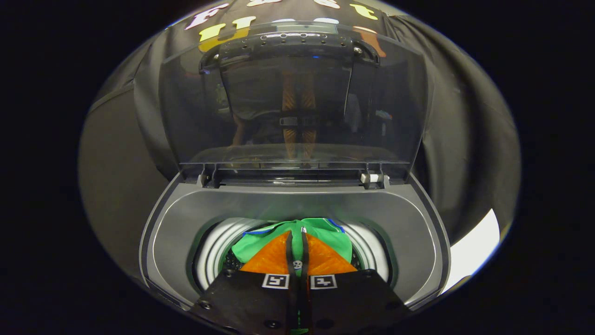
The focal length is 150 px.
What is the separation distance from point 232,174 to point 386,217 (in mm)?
240

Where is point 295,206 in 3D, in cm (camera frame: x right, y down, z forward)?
(-0.7, 4.9, 19.9)

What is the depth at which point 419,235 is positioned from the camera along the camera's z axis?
0.13m

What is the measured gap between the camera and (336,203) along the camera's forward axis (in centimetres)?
19.7

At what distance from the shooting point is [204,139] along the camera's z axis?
17.2cm

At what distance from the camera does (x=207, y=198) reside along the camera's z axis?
0.19 m

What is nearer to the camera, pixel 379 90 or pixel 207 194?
pixel 379 90

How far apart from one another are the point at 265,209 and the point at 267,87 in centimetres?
17.5

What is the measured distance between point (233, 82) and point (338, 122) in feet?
0.43

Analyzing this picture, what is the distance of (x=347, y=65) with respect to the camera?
113 mm

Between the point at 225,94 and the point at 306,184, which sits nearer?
the point at 225,94

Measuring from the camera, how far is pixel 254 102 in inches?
5.67

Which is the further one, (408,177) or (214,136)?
(408,177)

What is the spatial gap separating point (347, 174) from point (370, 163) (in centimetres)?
3.8

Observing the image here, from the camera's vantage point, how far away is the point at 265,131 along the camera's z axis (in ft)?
0.56

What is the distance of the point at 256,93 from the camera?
0.14m

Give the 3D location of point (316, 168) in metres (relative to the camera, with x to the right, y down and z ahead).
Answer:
(0.021, -0.008, 0.207)

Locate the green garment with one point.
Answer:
(254, 245)
